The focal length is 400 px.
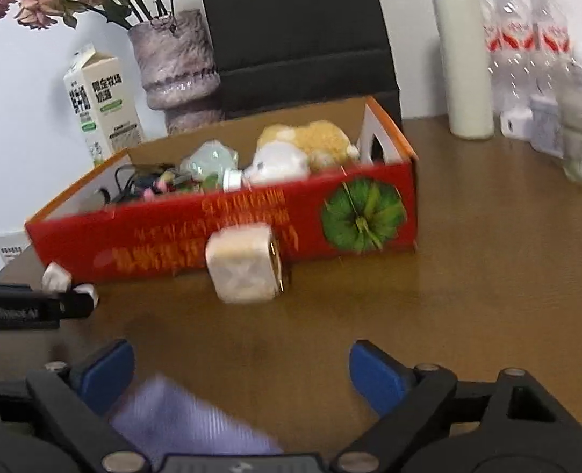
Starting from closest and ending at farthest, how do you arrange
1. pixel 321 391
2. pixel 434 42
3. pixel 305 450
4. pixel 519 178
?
pixel 305 450 < pixel 321 391 < pixel 519 178 < pixel 434 42

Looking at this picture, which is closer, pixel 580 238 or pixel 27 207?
pixel 580 238

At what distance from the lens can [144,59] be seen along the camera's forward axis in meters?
0.546

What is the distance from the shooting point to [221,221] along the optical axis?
27.7cm

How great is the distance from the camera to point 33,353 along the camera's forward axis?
0.821 ft

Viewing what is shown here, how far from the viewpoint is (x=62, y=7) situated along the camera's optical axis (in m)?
0.456

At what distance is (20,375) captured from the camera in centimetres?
22.7

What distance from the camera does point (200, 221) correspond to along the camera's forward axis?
0.279 meters

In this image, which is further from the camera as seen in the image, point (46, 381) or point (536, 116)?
point (536, 116)

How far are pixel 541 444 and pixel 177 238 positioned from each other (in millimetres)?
270

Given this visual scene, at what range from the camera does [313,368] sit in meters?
0.205

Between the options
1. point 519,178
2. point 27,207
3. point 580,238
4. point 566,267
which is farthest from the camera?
point 27,207

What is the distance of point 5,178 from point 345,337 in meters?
1.105

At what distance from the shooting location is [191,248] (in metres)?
0.292

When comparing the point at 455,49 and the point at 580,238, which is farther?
the point at 455,49

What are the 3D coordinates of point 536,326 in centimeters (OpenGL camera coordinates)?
(14.2, -4.9, -19.3)

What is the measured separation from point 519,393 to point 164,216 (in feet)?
0.831

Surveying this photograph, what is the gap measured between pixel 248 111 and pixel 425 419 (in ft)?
1.819

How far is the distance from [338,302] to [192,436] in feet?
0.406

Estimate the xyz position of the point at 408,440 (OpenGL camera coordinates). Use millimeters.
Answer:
(22, -36, -63)

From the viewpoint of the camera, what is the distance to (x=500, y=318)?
0.679 ft

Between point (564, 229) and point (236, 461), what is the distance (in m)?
0.316

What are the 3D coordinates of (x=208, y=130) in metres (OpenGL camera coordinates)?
(-0.099, 0.131, -0.472)
